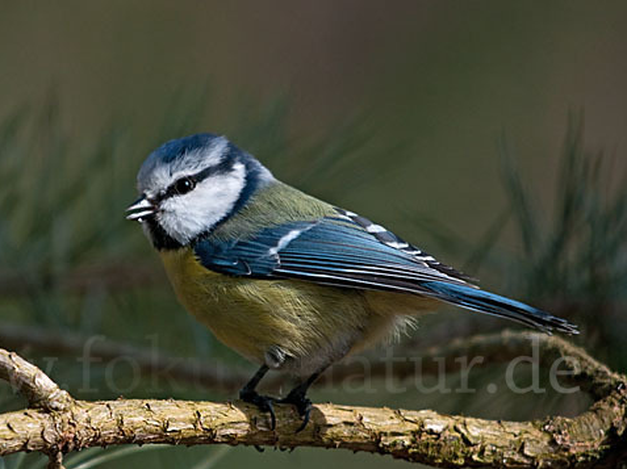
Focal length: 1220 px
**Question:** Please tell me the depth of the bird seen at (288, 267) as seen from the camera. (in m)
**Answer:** 0.287 metres

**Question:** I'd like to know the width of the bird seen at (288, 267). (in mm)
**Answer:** 50 millimetres

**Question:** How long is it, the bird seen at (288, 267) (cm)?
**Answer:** 10.8 centimetres

